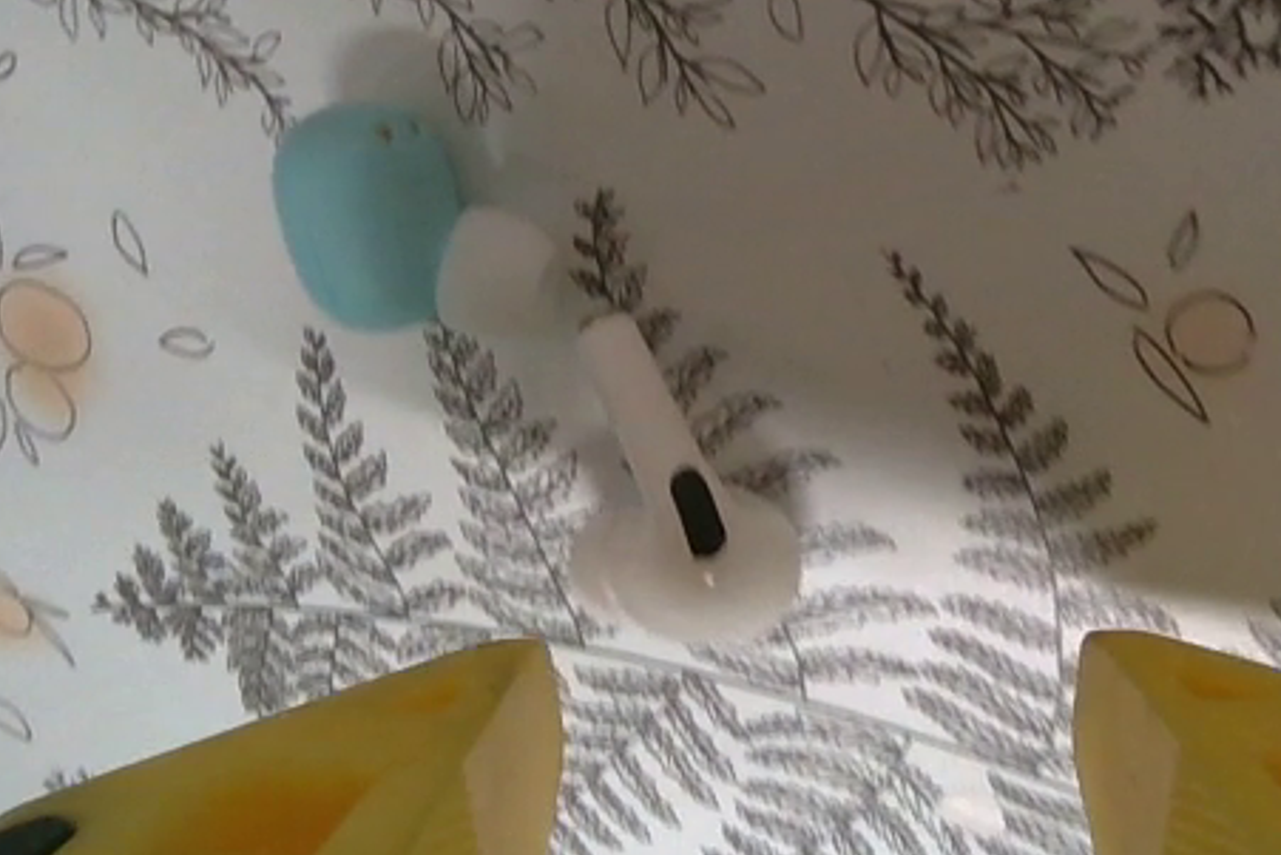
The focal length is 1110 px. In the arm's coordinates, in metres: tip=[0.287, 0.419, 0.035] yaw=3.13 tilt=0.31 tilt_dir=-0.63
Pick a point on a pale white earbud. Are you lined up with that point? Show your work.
Pale white earbud: pixel (702, 561)
Going straight down, the gripper lands at: (860, 575)
Error right in the picture: about -0.012 m
Error up in the picture: about 0.009 m
Picture right, in the arm's axes = (cos(yaw), sin(yaw)) = (cos(3.13), sin(3.13)) = (-1.000, 0.012)
Picture up, in the arm's axes = (-sin(yaw), cos(yaw)) = (-0.012, -1.000)
Move = error right * picture right + error up * picture up = -0.012 * (-1.000, 0.012) + 0.009 * (-0.012, -1.000) = (0.012, -0.009) m
Goal = tip + move = (0.287, 0.419) + (0.012, -0.009) = (0.299, 0.410) m
Length of the move = sqrt(0.012^2 + (-0.009)^2) = 0.015 m
Lined up (within 0.02 m)? 0.015 < 0.02, so yes
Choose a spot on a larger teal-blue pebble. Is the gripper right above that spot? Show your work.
Larger teal-blue pebble: pixel (362, 177)
Going straight down, the gripper lands at: (860, 575)
Error right in the picture: about -0.042 m
Error up in the picture: about 0.042 m
Picture right, in the arm's axes = (cos(yaw), sin(yaw)) = (cos(3.13), sin(3.13)) = (-1.000, 0.012)
Picture up, in the arm's axes = (-sin(yaw), cos(yaw)) = (-0.012, -1.000)
Move = error right * picture right + error up * picture up = -0.042 * (-1.000, 0.012) + 0.042 * (-0.012, -1.000) = (0.041, -0.043) m
Goal = tip + move = (0.287, 0.419) + (0.041, -0.043) = (0.328, 0.376) m
Length of the move = sqrt(0.041^2 + (-0.043)^2) = 0.059 m
Lined up (within 0.02 m)? 0.059 >= 0.02, so no
